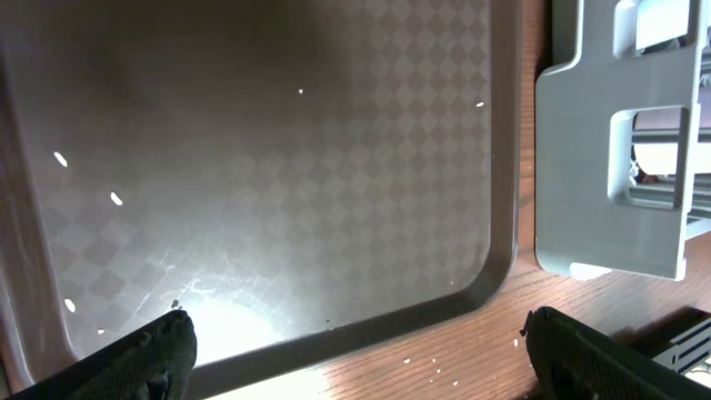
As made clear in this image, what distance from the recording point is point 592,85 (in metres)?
0.248

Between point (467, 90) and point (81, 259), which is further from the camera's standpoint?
point (467, 90)

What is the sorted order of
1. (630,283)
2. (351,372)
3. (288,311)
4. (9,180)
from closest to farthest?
1. (9,180)
2. (288,311)
3. (351,372)
4. (630,283)

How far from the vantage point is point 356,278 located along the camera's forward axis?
23.7 centimetres

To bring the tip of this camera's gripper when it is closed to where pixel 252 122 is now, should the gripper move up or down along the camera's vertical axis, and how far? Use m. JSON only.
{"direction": "up", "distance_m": 0.076}

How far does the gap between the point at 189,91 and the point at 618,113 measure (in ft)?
0.867

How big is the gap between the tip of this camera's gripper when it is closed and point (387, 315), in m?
0.165

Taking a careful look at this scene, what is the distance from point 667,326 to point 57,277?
589 mm

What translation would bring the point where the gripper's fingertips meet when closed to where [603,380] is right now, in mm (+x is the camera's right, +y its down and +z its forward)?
(48, 0, -27)

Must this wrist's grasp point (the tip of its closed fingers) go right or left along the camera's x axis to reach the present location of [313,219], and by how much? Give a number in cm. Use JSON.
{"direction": "left", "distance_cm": 2.6}

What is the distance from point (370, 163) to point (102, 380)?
0.603 ft

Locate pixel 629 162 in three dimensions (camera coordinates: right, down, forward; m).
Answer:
(0.187, -0.026, 0.247)

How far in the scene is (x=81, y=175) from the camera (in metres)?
0.167

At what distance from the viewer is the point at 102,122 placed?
0.167 meters

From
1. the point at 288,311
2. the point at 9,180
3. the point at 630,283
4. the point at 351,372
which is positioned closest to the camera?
the point at 9,180

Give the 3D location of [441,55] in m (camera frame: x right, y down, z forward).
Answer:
(0.056, -0.098, 0.241)

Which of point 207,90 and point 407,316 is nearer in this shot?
point 207,90

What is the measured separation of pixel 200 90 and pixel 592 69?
0.830 feet

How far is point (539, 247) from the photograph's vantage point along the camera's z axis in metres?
0.308

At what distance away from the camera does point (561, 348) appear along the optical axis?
8.1 centimetres

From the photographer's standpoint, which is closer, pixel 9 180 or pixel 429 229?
pixel 9 180

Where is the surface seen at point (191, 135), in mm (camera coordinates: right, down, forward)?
(-86, -34, 184)

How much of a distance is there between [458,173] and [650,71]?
0.424 ft

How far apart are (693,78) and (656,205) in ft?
0.253

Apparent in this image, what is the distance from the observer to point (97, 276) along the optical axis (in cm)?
17.5

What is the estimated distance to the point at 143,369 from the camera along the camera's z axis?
74mm

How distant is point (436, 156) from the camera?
25.1 cm
